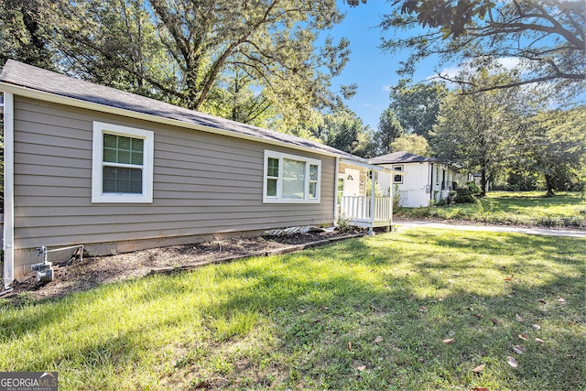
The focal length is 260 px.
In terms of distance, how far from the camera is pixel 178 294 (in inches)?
127

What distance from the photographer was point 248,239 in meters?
6.97

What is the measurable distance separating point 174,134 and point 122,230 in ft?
7.26

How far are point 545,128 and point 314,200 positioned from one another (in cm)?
1789

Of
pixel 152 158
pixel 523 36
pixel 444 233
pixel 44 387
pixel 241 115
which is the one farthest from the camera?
pixel 241 115

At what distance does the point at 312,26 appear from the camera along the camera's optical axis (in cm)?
1110

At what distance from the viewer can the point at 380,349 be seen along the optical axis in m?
2.21

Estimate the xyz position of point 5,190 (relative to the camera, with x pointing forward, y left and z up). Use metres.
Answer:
(3.78, 4.20, 0.07)

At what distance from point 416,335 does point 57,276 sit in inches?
191

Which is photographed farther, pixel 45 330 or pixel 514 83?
pixel 514 83

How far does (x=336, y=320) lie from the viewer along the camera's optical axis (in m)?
2.68

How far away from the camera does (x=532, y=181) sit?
2612cm

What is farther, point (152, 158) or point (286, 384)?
point (152, 158)

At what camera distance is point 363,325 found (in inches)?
103

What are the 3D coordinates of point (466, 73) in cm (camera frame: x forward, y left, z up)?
(831, -557, 391)

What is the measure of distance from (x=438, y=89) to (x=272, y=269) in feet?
29.3

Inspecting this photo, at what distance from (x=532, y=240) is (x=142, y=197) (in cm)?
1058

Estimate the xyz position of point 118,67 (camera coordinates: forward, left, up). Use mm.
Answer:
(11547, 7774, 5713)

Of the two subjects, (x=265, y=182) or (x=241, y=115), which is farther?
(x=241, y=115)

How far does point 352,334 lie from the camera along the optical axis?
2426 millimetres

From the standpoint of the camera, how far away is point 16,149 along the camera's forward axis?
12.7 feet

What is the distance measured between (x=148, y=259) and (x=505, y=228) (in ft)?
43.2

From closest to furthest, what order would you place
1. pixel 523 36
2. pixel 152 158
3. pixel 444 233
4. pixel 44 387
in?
1. pixel 44 387
2. pixel 152 158
3. pixel 523 36
4. pixel 444 233
